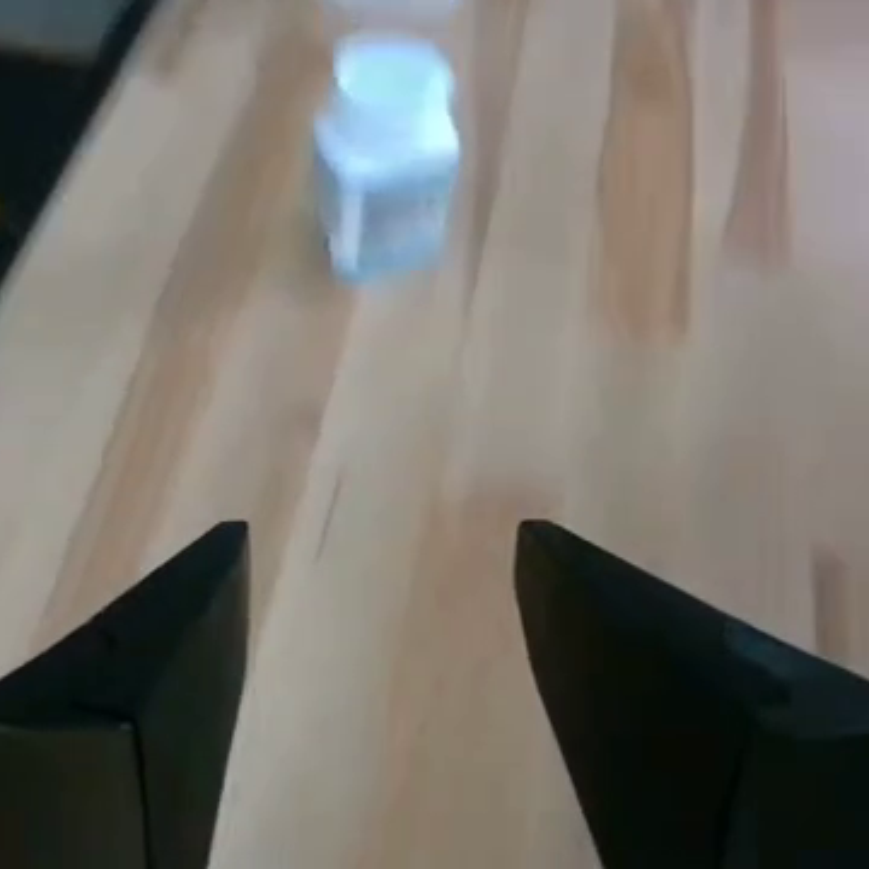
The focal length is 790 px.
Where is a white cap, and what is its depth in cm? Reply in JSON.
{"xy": [394, 83], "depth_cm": 26.7}
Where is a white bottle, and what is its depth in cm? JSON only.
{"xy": [389, 141], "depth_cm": 27.1}
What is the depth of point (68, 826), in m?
0.046
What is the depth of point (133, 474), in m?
0.290
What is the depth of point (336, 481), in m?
0.291
